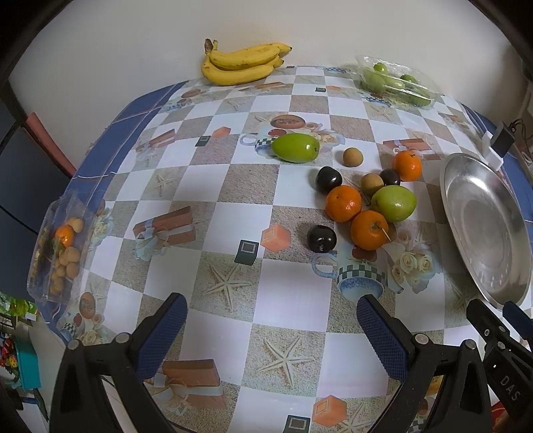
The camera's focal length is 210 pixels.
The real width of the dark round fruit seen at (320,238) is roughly 2.8 centimeters.
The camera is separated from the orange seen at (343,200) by 18.2 centimeters.
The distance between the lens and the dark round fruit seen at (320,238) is 17.8 centimeters.
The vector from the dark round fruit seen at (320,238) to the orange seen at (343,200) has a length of 4.3 centimeters.
